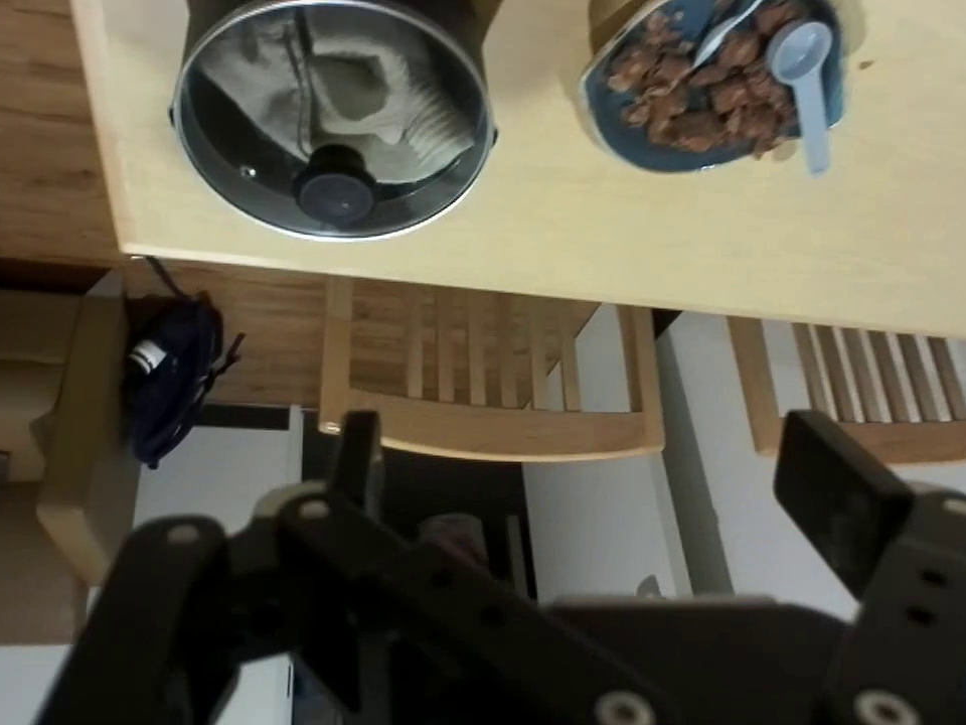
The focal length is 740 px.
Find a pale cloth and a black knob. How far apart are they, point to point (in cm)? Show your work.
Pale cloth: at (344, 92), depth ≈ 48.4 cm
Black knob: at (335, 184), depth ≈ 45.7 cm
Gap across the image ≈ 6.8 cm
Depth gap = 48.4 - 45.7 = 2.7 cm
Distance = √(gap across the image² + depth gap²) = √(6.8² + 2.7²) = 7.3 cm
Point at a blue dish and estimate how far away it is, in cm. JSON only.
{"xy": [653, 157], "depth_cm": 61.1}
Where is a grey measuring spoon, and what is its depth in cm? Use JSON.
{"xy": [805, 38], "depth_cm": 51.5}
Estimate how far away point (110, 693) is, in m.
0.079
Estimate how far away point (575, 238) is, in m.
0.733
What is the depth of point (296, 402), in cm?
266.8
